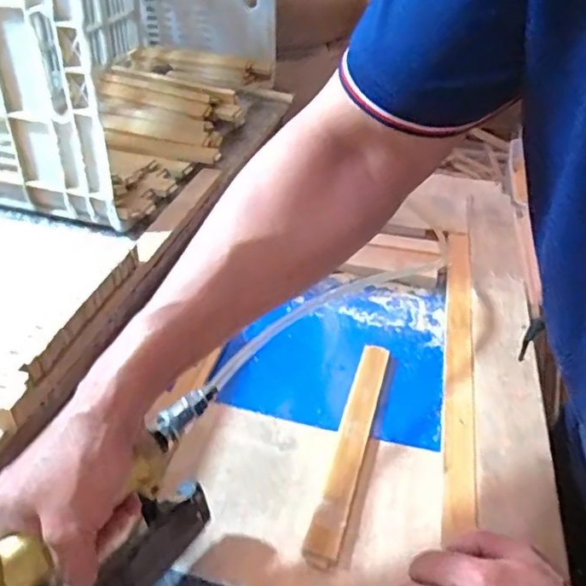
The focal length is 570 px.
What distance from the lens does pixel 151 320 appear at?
0.356m

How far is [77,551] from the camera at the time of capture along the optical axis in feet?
1.146

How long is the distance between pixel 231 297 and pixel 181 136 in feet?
1.710

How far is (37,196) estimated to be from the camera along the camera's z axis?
2.175 ft

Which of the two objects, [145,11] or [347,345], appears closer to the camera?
[347,345]

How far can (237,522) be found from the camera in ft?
1.692

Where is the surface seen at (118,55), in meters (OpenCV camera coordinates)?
(-0.333, -0.456, 1.041)

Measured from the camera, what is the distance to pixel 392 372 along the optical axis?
2.129 feet

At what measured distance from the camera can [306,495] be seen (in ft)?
1.752

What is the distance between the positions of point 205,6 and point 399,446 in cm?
85.5

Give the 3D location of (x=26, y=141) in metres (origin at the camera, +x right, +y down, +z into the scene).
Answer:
(-0.299, -0.171, 0.617)

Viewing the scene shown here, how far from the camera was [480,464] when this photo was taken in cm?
54.6

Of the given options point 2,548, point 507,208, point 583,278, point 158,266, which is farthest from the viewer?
point 507,208

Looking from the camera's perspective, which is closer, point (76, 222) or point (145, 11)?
point (76, 222)

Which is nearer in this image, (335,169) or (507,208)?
(335,169)

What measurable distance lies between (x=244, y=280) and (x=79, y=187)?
36.2 centimetres

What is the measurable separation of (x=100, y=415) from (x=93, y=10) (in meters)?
0.880

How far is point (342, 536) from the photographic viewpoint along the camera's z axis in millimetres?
495

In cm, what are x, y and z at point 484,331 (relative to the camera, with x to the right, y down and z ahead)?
(21.9, 4.1, 67.8)

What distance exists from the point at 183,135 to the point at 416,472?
0.549 m

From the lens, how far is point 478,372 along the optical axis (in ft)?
2.070

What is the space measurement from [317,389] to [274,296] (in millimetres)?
283

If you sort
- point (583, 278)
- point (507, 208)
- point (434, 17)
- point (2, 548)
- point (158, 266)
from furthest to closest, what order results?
1. point (507, 208)
2. point (158, 266)
3. point (2, 548)
4. point (583, 278)
5. point (434, 17)
